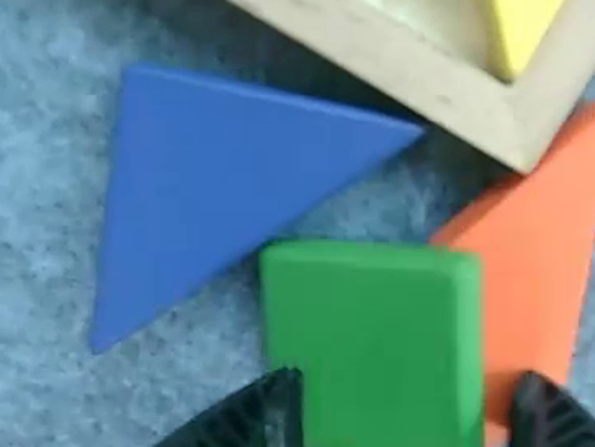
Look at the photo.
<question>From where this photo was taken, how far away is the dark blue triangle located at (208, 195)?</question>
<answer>112 mm or so.</answer>
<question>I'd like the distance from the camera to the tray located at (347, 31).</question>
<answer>The tray located at (347, 31) sits about 102 mm away.</answer>
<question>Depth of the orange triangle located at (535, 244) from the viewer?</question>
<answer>109 mm.</answer>
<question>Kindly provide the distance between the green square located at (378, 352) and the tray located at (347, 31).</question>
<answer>Looks like 47 mm.</answer>
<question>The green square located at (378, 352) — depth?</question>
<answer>I'd say 111 mm.</answer>
